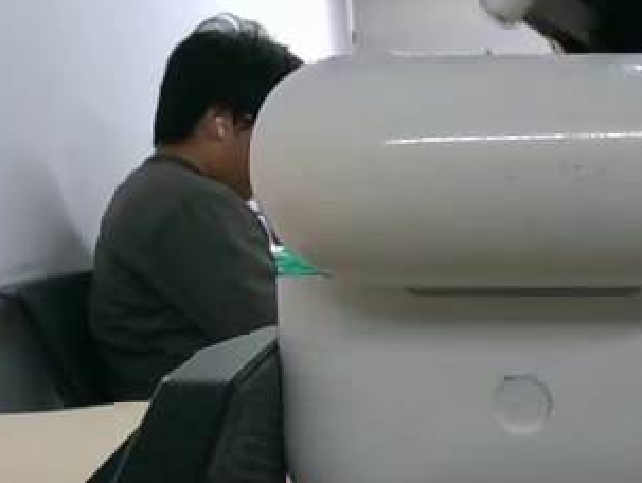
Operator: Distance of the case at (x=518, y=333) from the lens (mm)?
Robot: Approx. 83 millimetres.
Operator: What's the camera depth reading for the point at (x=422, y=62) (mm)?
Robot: Approx. 82 millimetres.
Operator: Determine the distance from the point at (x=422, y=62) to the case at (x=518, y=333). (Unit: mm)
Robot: Approx. 28 millimetres.
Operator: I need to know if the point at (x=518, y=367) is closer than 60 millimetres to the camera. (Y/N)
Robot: N.
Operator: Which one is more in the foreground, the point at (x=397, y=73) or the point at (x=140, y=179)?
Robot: The point at (x=397, y=73).
